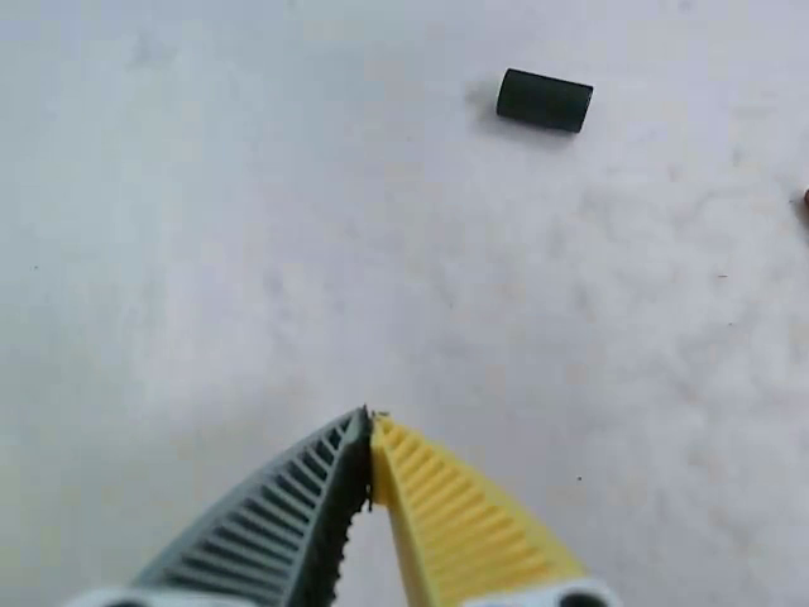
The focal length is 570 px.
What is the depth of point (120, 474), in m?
0.169
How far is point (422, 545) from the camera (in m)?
0.089
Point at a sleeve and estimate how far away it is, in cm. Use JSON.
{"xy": [545, 99], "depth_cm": 20.6}
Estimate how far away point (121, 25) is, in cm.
24.7
